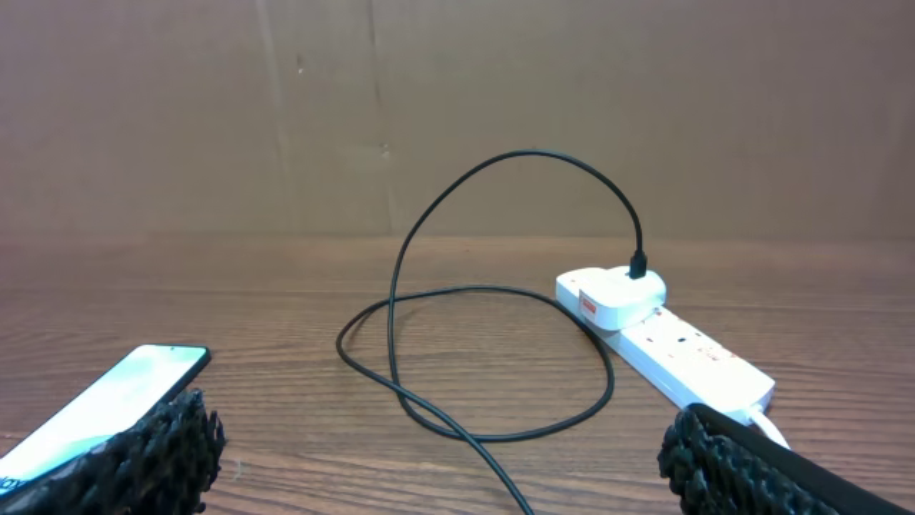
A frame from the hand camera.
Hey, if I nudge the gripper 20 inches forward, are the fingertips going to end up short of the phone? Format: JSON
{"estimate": false}
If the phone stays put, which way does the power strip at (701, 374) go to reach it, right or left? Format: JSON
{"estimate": "left"}
